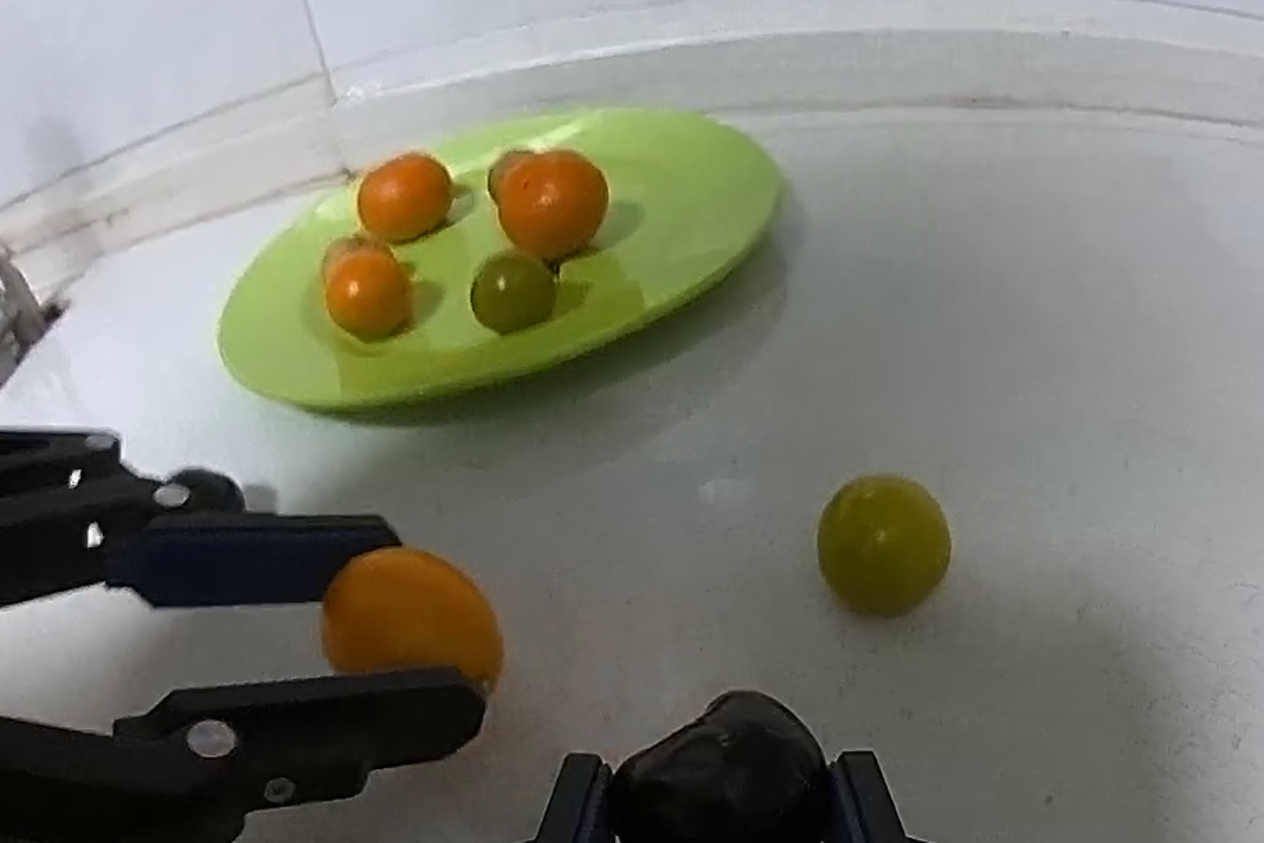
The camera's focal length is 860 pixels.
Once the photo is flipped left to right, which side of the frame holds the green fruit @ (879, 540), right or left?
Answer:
left
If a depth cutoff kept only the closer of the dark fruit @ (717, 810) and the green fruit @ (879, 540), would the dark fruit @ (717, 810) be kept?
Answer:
yes
